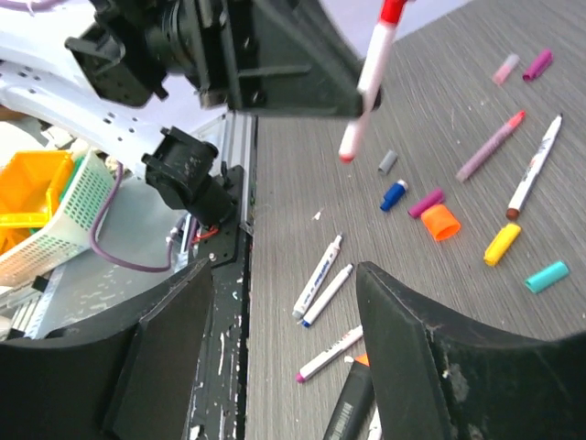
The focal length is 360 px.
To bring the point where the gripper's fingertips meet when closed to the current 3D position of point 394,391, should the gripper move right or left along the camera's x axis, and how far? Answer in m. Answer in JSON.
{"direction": "right", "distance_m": 0.031}

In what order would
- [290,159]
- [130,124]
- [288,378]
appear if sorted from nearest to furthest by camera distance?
[288,378] → [130,124] → [290,159]

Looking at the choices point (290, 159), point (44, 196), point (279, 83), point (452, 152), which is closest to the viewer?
point (279, 83)

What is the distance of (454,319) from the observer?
0.273ft

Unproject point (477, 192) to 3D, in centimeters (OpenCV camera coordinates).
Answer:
(19.6, -3.2, 36.9)

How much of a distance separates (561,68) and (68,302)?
0.826 meters

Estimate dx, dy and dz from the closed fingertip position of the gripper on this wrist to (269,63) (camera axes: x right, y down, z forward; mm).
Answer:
(-8, -108, 51)

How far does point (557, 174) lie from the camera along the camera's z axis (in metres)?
0.337

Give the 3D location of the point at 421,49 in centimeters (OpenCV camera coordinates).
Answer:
(21.1, -27.6, 56.3)

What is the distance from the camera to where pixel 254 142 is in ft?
2.169

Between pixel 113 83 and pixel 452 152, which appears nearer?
pixel 113 83

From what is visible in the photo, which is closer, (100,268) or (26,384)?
(26,384)

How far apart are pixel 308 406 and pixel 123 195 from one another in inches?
26.14

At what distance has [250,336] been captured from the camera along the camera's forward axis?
16.19 inches

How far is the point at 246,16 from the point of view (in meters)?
0.197

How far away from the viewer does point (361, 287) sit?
0.451 feet

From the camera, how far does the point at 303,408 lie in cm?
33.2

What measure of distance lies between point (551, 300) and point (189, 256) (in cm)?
44.0

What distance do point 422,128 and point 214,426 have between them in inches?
16.73

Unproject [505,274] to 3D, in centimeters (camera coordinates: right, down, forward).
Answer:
(18.9, 4.4, 31.0)

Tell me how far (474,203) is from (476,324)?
32.2 centimetres

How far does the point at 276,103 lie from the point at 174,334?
0.151 metres

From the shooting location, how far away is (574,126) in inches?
14.06

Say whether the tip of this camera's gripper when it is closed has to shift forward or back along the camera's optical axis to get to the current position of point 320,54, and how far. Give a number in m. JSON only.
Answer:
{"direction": "forward", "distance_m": 0.027}

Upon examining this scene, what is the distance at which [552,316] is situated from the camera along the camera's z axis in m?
0.275

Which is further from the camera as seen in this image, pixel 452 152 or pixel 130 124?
pixel 130 124

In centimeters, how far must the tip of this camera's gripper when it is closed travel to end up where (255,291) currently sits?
30.6
